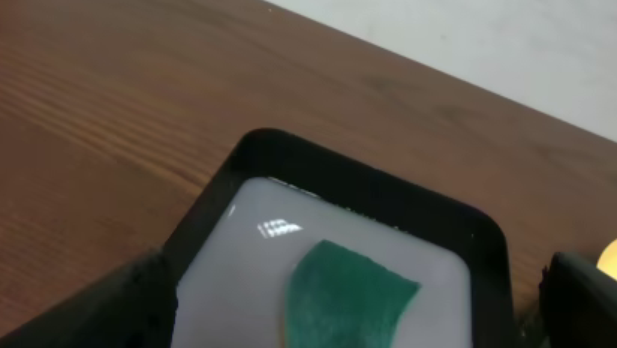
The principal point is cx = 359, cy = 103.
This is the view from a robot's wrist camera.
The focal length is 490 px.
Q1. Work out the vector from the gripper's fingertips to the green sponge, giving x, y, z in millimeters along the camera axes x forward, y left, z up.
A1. 158, 5, -67

